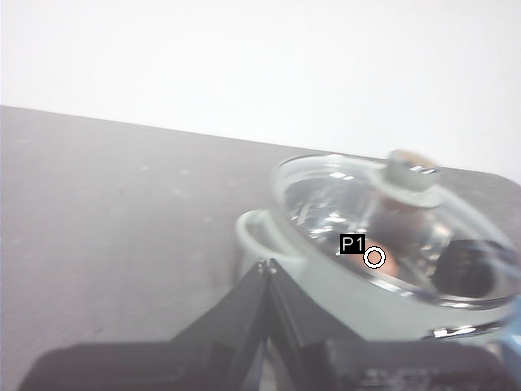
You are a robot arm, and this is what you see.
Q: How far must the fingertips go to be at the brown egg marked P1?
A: It measures 264 mm.
